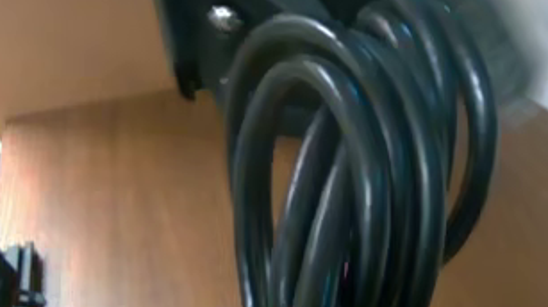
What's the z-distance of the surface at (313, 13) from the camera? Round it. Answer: 14 centimetres.
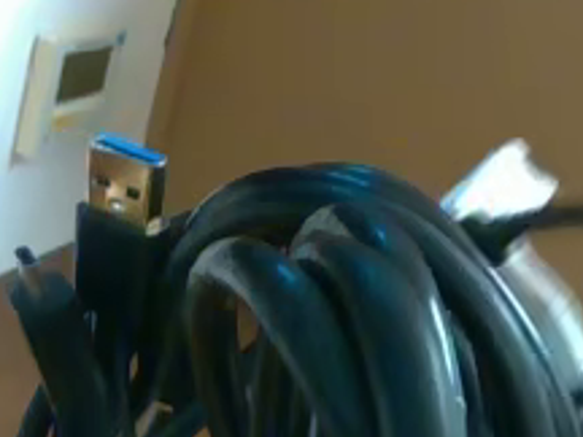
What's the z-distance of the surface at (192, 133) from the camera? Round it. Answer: 107 centimetres.
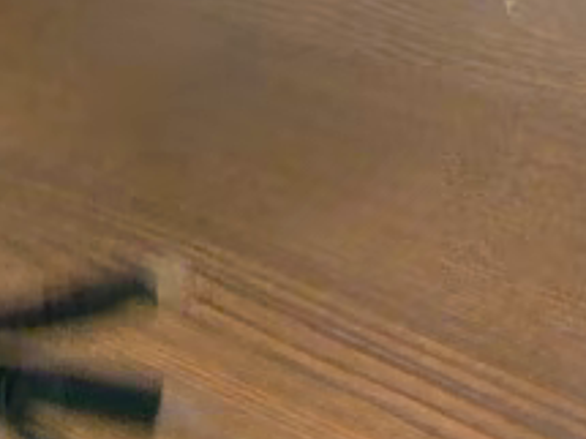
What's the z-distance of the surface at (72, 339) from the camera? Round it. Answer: 42 centimetres.
